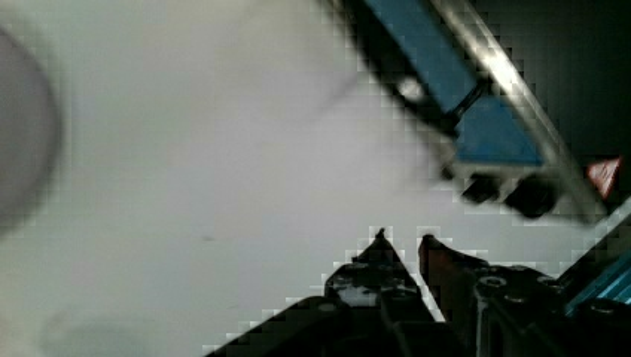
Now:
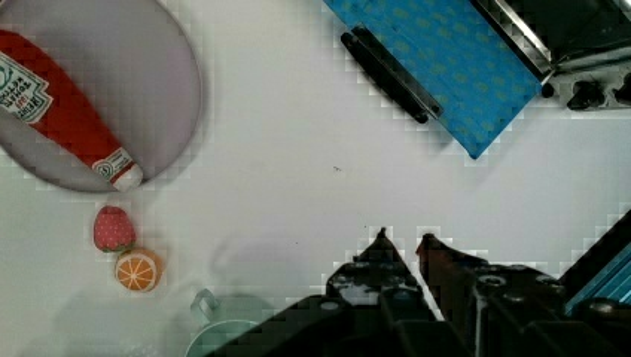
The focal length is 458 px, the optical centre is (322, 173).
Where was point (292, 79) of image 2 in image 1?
out of view
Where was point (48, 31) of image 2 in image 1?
out of view
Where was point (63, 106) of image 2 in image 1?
out of view
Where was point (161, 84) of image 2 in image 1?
out of view
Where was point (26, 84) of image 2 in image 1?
out of view
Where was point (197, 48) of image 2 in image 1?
out of view
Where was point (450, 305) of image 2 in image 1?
on the gripper
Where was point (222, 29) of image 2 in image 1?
out of view
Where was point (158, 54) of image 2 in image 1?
out of view
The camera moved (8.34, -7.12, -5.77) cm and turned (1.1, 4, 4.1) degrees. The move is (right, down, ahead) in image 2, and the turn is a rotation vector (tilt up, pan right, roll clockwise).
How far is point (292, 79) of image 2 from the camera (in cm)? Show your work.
Match in image 1: out of view, so can't triangulate
Estimated depth ≈ 37.7 cm
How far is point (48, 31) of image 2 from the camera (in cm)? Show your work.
Match in image 1: out of view, so can't triangulate
Estimated depth ≈ 34.9 cm
